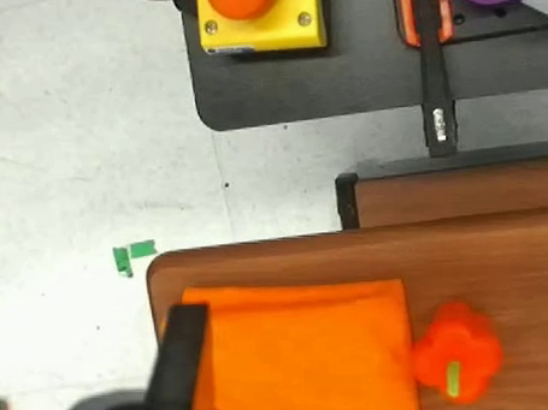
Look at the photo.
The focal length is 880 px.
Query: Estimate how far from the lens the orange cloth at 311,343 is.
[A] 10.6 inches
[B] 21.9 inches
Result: B
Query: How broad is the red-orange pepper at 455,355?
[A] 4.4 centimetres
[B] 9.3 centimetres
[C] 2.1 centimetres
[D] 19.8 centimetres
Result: A
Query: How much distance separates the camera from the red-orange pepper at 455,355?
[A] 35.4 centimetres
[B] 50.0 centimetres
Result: B
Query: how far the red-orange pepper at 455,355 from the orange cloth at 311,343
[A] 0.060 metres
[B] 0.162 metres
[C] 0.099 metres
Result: C
